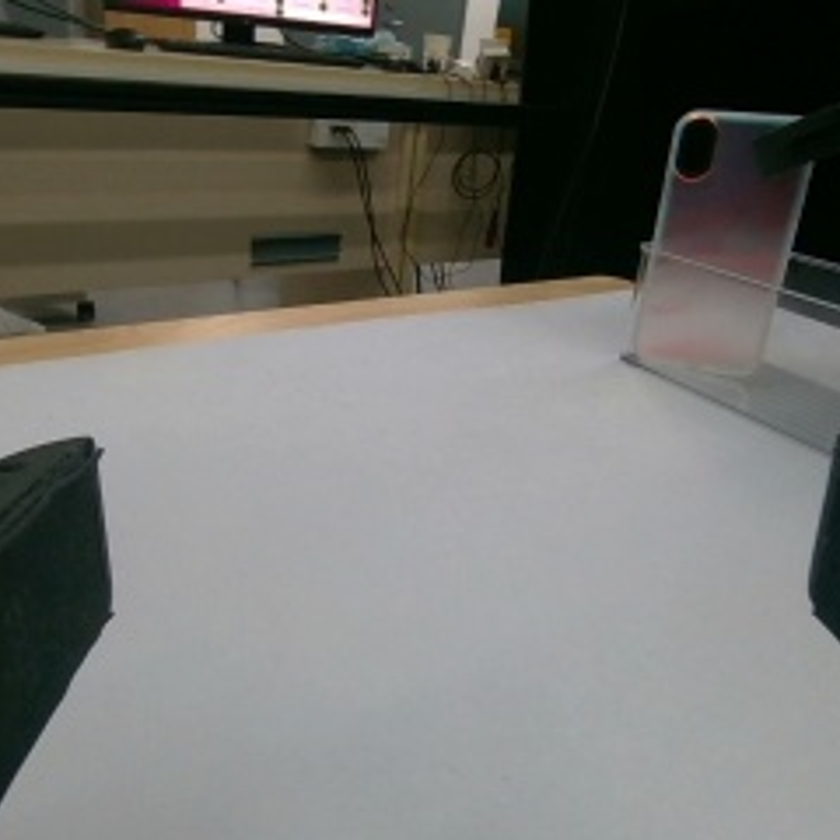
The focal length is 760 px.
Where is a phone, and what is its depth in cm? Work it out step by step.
Location: (715, 253)
Edge pixels: (690, 366), (751, 115)
Apparent size = √((751 − 690)² + (366 − 115)²) = 258 px
Actual size ≈ 14.3 cm
Distance from the camera = focal length × actual size ÷ apparent size = 760 × 14.3 ÷ 258 = 42.1 cm
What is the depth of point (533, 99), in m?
1.451
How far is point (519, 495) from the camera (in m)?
0.322
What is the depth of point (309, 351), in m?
0.449
